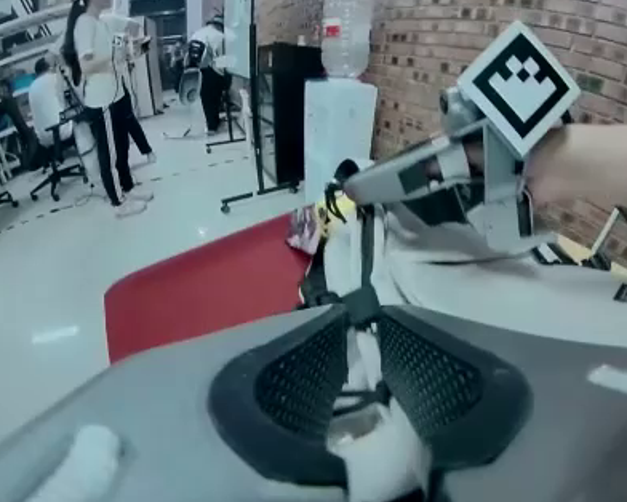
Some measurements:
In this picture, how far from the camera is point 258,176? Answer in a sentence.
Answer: From the look of it, point 258,176 is 5.2 feet from the camera.
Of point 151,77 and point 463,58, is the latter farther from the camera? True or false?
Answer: False
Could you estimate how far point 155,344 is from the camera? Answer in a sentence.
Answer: The z-distance from the camera to point 155,344 is 0.8 feet.
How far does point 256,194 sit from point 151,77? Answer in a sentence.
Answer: The vector from point 151,77 to point 256,194 has a length of 13.9 feet.
